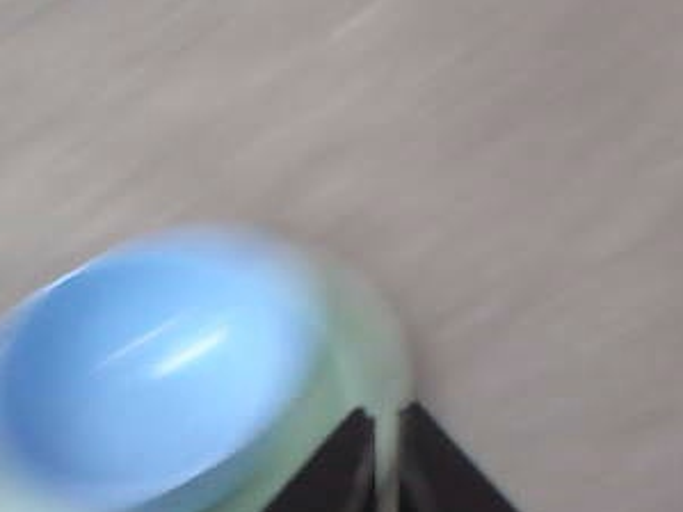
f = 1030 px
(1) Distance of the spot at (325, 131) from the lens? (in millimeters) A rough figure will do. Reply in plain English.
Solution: Along the camera's viewing axis, the spot at (325, 131) is 621 mm out.
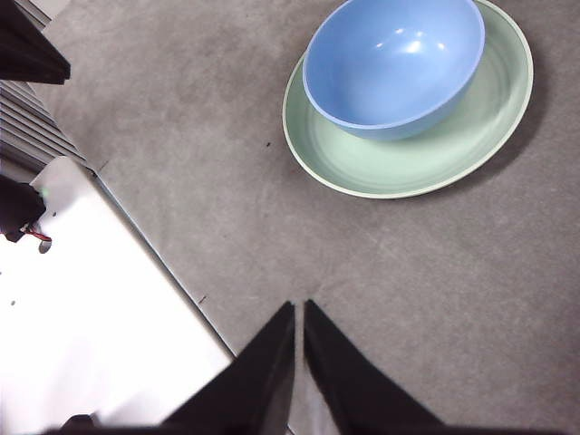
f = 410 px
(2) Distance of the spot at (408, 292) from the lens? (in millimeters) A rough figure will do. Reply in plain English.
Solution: Along the camera's viewing axis, the spot at (408, 292) is 301 mm out.
